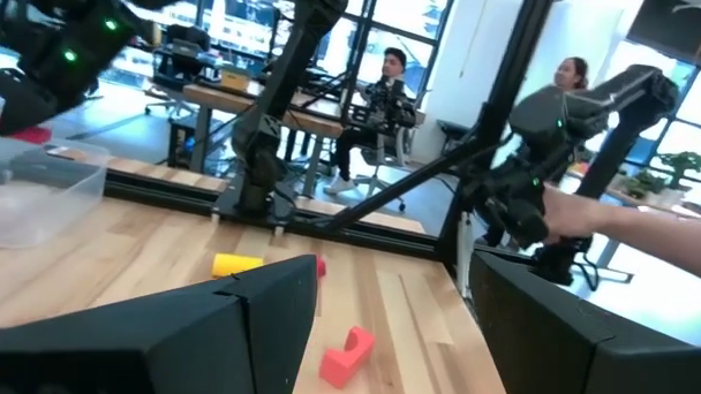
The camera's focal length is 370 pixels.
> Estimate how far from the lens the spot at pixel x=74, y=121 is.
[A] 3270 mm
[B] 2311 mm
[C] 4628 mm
A
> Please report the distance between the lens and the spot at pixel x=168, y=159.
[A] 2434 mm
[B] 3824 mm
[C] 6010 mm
A
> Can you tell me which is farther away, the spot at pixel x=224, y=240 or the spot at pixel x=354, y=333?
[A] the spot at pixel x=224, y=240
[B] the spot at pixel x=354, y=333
A
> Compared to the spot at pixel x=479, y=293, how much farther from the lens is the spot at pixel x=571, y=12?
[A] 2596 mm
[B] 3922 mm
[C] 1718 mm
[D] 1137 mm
B
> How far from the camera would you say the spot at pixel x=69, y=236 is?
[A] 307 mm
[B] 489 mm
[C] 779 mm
B
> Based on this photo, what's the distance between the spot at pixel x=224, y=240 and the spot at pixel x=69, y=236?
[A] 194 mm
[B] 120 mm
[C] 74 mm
A
